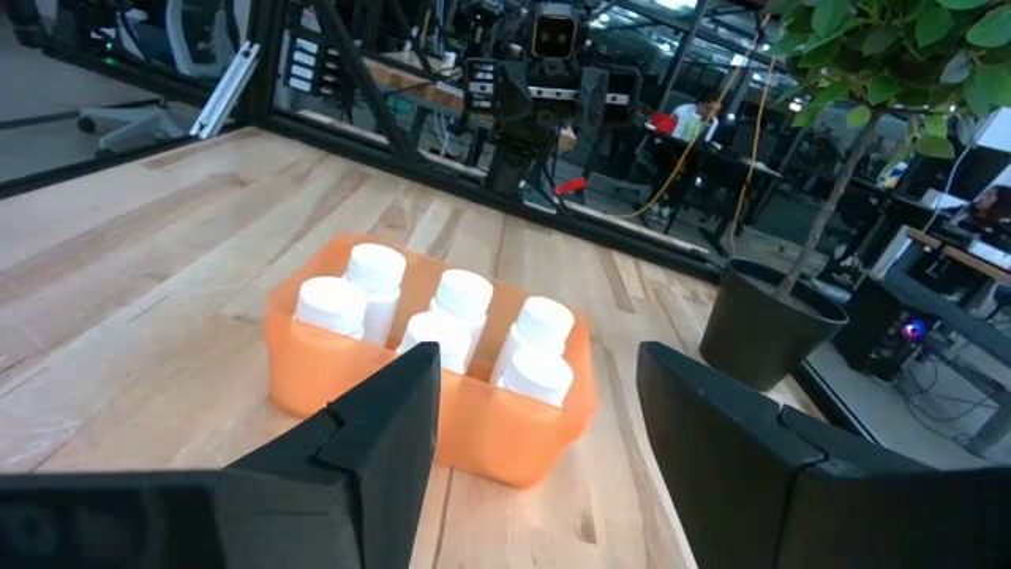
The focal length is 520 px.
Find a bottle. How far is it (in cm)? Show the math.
Pixel: (332, 305)
Edges: (298, 292), (364, 313)
Apparent size = √((364 - 298)² + (313 - 292)²) = 69 px
Actual size ≈ 3.5 cm
Depth = focal length × actual size / apparent size = 520 × 3.5 / 69 = 26.4 cm
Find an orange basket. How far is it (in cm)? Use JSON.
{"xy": [507, 433], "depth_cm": 27.1}
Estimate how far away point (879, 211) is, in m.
3.90
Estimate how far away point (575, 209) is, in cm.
79.5
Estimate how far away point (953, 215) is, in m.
3.43
